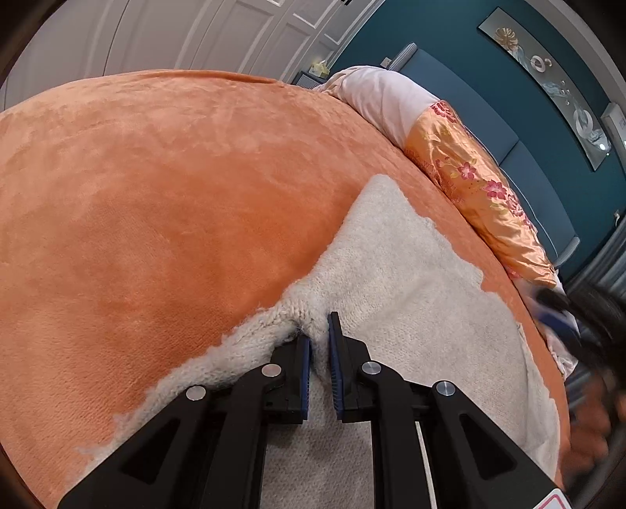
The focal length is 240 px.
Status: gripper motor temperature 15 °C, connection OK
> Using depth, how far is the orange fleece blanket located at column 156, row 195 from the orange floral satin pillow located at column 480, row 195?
Around 79.0 cm
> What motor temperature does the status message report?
The status message reports a motor temperature of 15 °C.
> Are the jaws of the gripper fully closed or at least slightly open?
The jaws are slightly open, with a narrow gap between their tips.
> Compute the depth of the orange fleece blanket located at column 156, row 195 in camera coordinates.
Around 10.6 cm
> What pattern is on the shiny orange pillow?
It has a pattern of pink and red flowers.
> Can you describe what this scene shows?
A black two-jaw gripper is working over a bed in a bedroom, with a pale, fuzzy piece of fabric on an orange cover. Pillows and a blue headboard are at the far end, in front of a teal wall with a decorative panel. White panelled doors stand in the background, and a blurry hand with a dark device is at the right edge.
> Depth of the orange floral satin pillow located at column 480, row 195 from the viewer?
Around 59.8 cm
